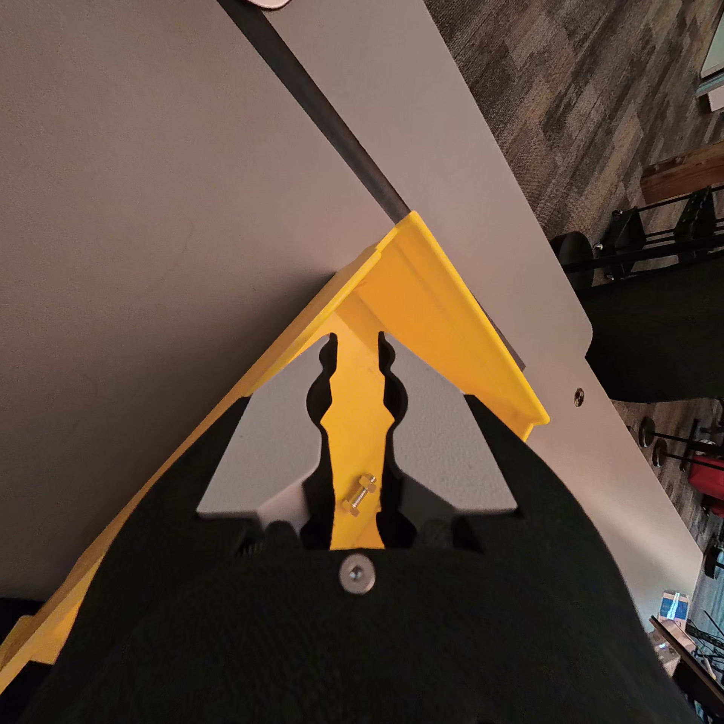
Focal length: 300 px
- Estimate the camera's range to point (364, 7). Give it in inches. Return JSON.
- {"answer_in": 10.0}
- Which is the more faraway one, point (10, 85) or point (290, 375)? Return JSON.
- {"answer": "point (10, 85)"}
- How much is the distance from point (290, 375) to point (126, 502)? Give it in inches. Return JSON.
- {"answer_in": 7.3}
- Guess how far point (583, 22) is from the lens. Give it in inches. Return JSON.
- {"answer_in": 64.1}
- Does point (23, 307) or point (126, 502) sit farther from the camera? Return JSON.
- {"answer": "point (126, 502)"}
- distance camera point (299, 306)
Give it in inches. Return JSON.
- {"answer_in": 9.8}
